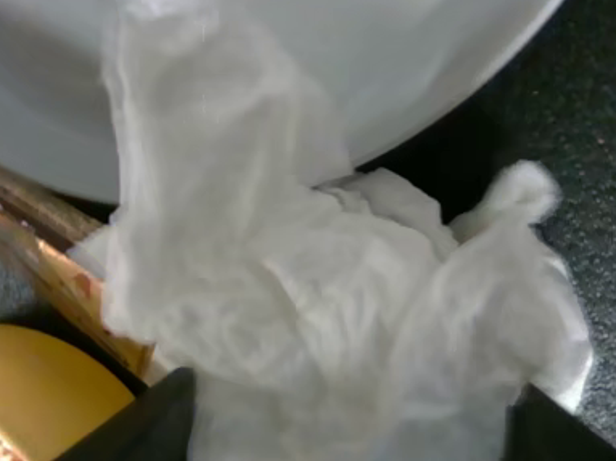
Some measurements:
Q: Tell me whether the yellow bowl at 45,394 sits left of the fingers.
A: Yes
